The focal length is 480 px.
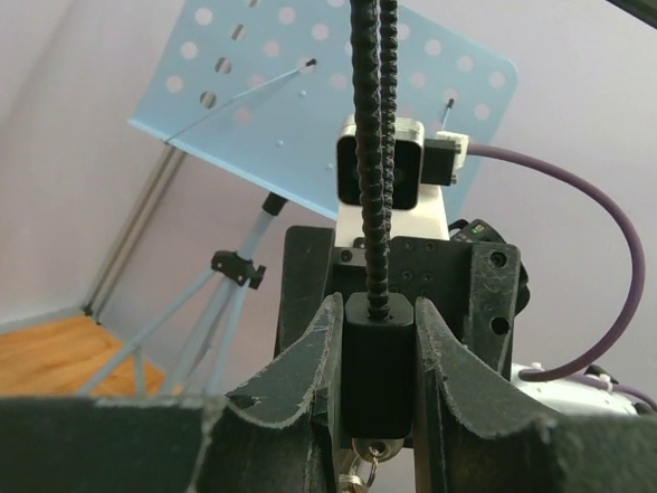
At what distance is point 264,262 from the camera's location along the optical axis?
89.6cm

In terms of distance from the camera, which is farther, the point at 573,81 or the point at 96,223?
the point at 96,223

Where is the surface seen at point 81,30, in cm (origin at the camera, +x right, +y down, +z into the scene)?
(-30.9, -27.2, 64.7)

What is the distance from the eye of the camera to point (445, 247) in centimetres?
22.6

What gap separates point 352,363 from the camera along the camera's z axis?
0.122m

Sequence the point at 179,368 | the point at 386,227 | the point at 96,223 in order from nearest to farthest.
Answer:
the point at 386,227 → the point at 179,368 → the point at 96,223

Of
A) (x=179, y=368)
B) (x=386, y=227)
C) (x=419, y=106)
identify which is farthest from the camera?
(x=179, y=368)

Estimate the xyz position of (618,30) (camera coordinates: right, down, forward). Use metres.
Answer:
(0.451, -0.338, 0.702)

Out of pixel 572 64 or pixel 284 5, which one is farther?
pixel 572 64

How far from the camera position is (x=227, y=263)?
25.64 inches

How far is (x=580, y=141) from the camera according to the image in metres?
0.729

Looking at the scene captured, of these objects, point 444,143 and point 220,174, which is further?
point 220,174

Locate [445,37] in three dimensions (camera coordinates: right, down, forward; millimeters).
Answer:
(141, -253, 572)

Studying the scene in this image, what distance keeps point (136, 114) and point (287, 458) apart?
60.5 cm

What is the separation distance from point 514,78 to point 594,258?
349 mm

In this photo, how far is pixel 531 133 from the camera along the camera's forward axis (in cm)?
74.6

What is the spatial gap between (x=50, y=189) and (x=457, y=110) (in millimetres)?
595

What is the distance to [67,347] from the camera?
2.757 feet

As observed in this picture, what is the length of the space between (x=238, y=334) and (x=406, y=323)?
0.831 meters

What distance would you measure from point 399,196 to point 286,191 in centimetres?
35.4

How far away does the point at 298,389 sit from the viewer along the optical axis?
8.2 centimetres

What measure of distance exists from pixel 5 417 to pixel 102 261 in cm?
101.0

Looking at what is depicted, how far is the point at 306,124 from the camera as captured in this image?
0.584 metres
